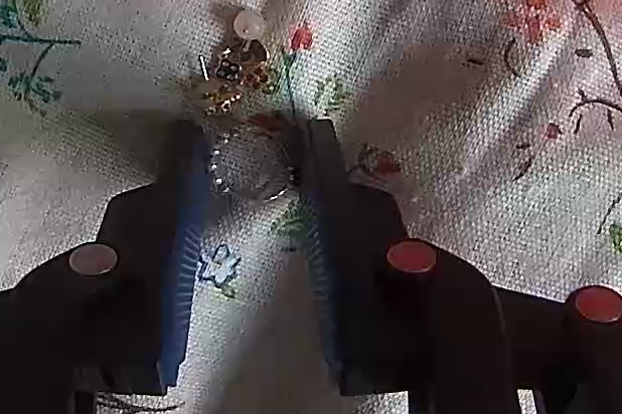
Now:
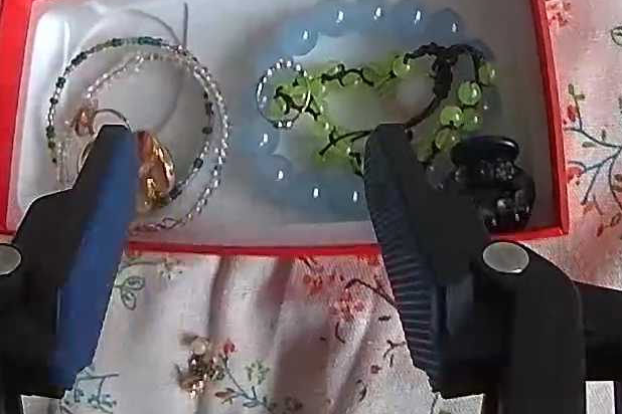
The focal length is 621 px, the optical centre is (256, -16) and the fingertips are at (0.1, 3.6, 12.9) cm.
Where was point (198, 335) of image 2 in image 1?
[248, 6]
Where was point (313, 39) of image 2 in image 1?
out of view
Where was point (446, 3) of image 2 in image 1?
out of view
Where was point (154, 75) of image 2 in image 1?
out of view
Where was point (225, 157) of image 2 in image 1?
out of view
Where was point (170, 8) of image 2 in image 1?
out of view
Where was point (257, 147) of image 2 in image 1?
out of view
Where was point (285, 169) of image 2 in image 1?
out of view
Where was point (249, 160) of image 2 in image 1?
out of view
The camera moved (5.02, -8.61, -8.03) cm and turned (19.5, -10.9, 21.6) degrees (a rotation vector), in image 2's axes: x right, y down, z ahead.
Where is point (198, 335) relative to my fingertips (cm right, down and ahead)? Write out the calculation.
In image 1: (248, 6)
Lens distortion: large, but it has little effect on this depth
Without the rotation = (248, 6) rotated by (-19.5, 10.9, -21.6) degrees = (421, 205)
Disparity in x = 421 − 198 = 223 px
Pixels from centre = 421 − 256 = 165 px
Depth = (focal length × move right − pixels from centre × move ahead) / disparity = (621 × 5.02 − 165 × (-8.03)) / 223 = (3117.42 − (-1324.95)) / 223 = 4442.37 / 223 = 19.9 cm
Right of the camera ≈ -2.1 cm
Down from the camera ≈ 12.8 cm
Offset = (right, down, depth) − fingertips = (-2.1, 12.8, 19.9) − (0.1, 3.6, 12.9) = (-2.2, 9.2, 7.0) cm
Between the fingers? no
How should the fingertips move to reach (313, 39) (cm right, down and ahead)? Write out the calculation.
In image 1: out of view, so can't triangulate
Depth by eye ≈ 18.0 cm
Right of the camera = (x − centre x) × depth / focal length = (313 − 256) × 18.0 / 621 = 1.7 cm
Down from the camera = (y − centre y) × depth / focal length = (39 − (-16)) × 18.0 / 621 = 1.6 cm
Offset = (right, down, depth) − fingertips = (1.7, 1.6, 18.0) − (0.1, 3.6, 12.9) = (1.6, -2.0, 5.1) cm
Between the fingers? no
